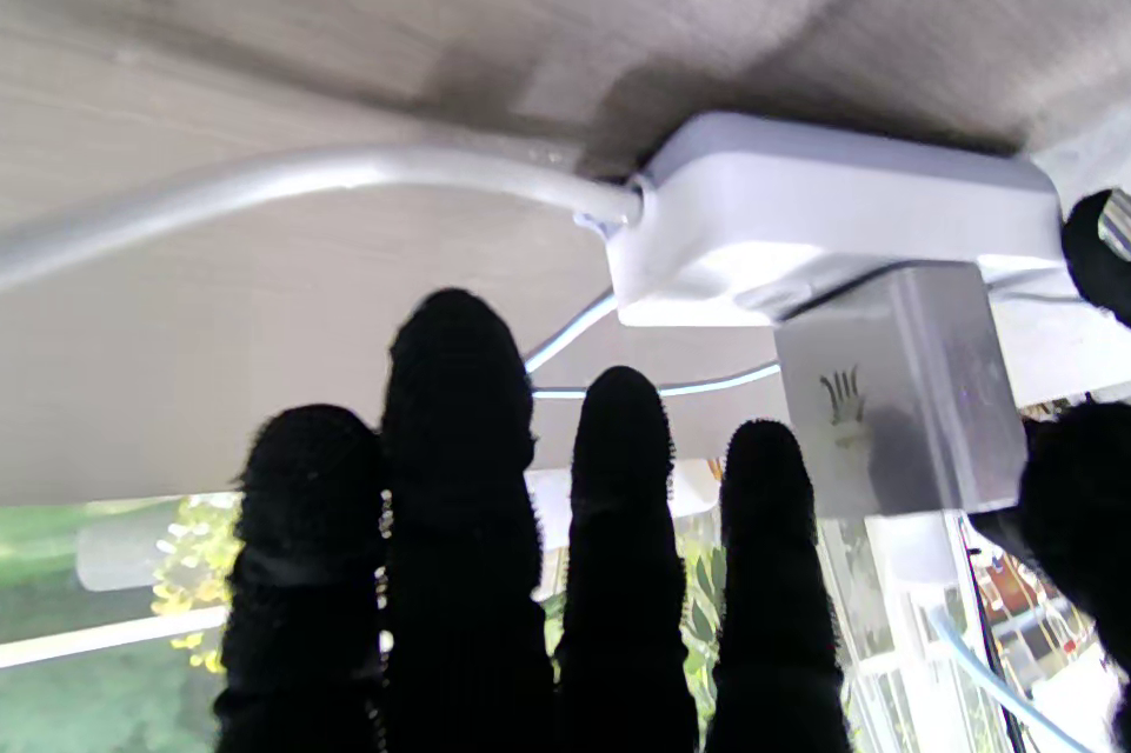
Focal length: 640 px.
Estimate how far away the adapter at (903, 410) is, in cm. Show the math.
Actual size: about 5.3 cm
Edges: (866, 281), (932, 511)
Size in pixels = sqrt((932 - 866)^2 + (511 - 281)^2) = 239 px
Distance = focal length * actual size / size in pixels = 640 * 5.3 / 239 = 14.2 cm
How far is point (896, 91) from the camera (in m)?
0.13
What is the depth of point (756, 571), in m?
0.10
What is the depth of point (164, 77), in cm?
9.4
